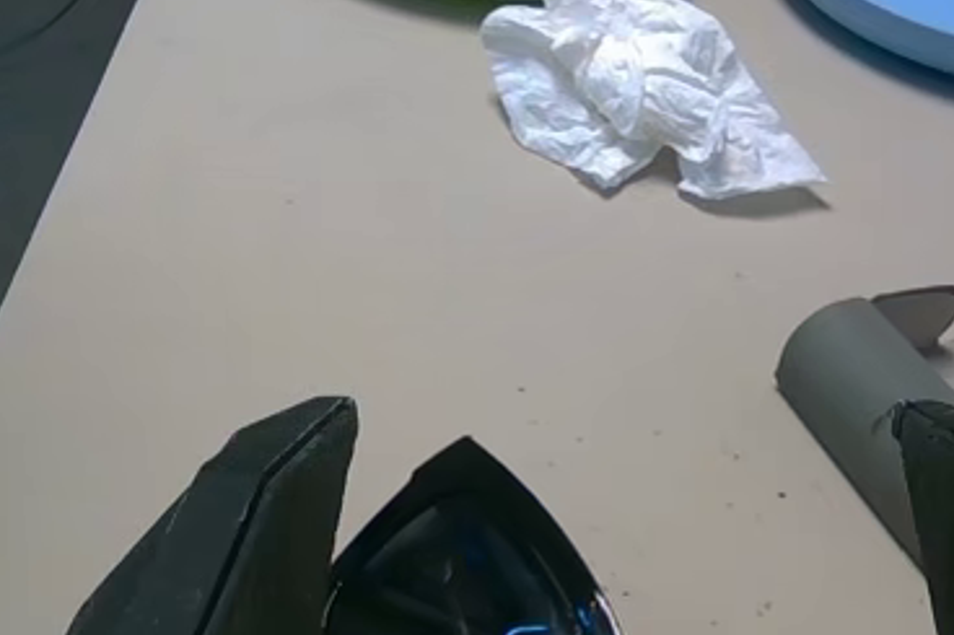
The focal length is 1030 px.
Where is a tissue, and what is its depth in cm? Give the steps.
Pixel: (618, 73)
Opposite edges: (561, 162), (732, 45)
Span in pixels = √((732 − 561)² + (162 − 45)²) = 207 px
Physical span ≈ 6.9 cm
Depth = focal length × physical span ÷ span in pixels = 1030 × 6.9 ÷ 207 = 34.3 cm
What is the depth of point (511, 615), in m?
0.18
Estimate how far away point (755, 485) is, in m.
0.24
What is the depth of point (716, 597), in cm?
21.3
